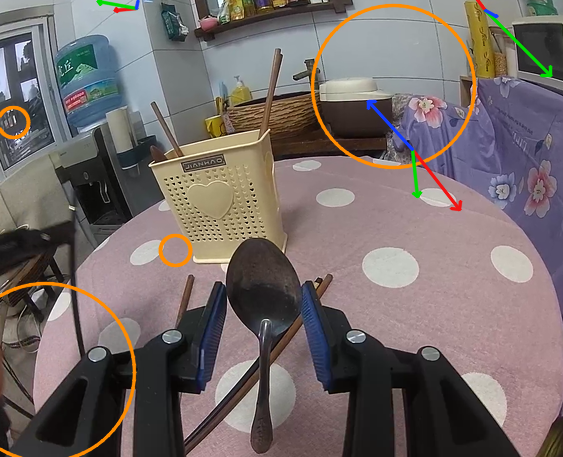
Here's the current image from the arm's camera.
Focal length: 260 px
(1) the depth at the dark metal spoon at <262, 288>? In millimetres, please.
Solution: The distance between the camera and the dark metal spoon at <262, 288> comes out to 125 millimeters.
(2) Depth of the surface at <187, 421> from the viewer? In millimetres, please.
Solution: In this image, the depth of the surface at <187, 421> is roughly 159 millimeters.
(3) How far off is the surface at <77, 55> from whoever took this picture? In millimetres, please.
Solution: As far as I can tell, the surface at <77, 55> is 557 millimeters from the camera.
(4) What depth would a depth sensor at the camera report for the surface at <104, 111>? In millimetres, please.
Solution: The surface at <104, 111> sits 762 millimeters from the camera.
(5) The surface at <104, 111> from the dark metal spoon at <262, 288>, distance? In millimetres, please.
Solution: A string stretched from the surface at <104, 111> to the dark metal spoon at <262, 288> would measure 1067 millimeters.
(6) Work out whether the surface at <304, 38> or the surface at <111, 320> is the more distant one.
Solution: From the camera's viewpoint, the farther of the surface at <304, 38> and the surface at <111, 320> is the surface at <304, 38>.
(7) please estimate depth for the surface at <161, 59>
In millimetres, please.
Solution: The surface at <161, 59> lies at roughly 787 millimeters from the camera.
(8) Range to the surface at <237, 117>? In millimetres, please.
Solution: From the lens, the surface at <237, 117> is about 855 millimeters away.
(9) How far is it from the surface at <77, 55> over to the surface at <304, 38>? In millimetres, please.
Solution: The distance from the surface at <77, 55> to the surface at <304, 38> is 992 millimeters.
